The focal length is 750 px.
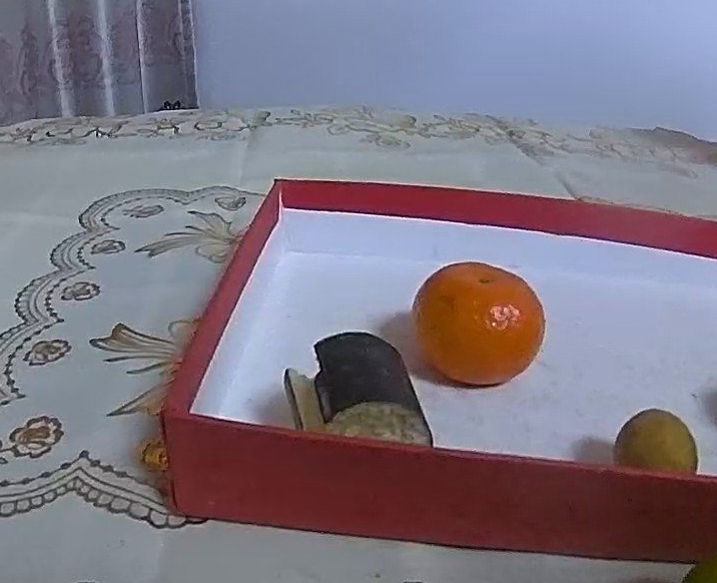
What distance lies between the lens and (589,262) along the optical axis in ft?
1.094

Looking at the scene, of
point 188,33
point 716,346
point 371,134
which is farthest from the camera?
point 188,33

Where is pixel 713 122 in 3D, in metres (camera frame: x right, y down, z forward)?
(0.572, -0.287, 1.088)

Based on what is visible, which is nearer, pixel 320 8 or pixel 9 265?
pixel 9 265

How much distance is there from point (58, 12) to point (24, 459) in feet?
3.429

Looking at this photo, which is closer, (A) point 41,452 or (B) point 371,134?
(A) point 41,452

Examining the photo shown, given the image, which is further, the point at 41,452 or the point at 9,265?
the point at 9,265

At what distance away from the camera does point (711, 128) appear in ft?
3.583

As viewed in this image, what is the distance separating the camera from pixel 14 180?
44.5 centimetres

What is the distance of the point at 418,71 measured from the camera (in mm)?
1185

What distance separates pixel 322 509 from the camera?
0.179 meters

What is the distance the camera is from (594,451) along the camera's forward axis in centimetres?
22.1

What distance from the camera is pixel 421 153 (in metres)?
0.512

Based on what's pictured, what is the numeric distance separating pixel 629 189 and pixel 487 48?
28.54 inches

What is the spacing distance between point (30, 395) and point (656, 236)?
0.901 ft

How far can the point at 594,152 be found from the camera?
570 mm

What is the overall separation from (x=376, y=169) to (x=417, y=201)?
147 millimetres

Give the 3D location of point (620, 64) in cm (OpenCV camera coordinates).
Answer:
(41.3, -36.3, 108.8)

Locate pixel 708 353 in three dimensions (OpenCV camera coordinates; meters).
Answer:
(0.144, 0.020, 0.282)

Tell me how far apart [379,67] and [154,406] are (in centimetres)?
105.7

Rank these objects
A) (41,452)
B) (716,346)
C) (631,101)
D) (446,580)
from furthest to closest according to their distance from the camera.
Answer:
(631,101), (716,346), (41,452), (446,580)

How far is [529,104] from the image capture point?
3.789ft

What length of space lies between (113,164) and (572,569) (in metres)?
0.397
